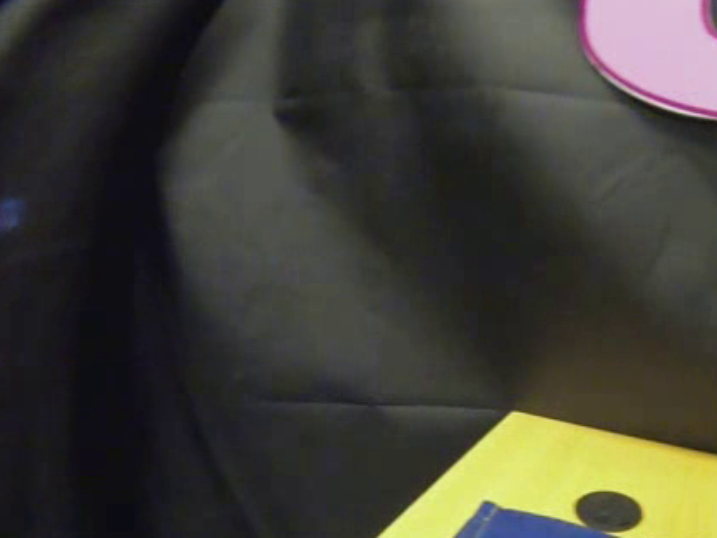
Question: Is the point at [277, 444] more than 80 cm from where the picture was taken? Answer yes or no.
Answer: no

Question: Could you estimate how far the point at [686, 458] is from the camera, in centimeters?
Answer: 39.0 cm

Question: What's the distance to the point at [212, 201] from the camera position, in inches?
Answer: 22.7 in

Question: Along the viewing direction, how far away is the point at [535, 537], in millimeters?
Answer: 304 mm

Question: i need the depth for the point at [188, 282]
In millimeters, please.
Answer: 588 mm

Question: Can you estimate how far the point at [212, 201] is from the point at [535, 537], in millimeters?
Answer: 475 mm

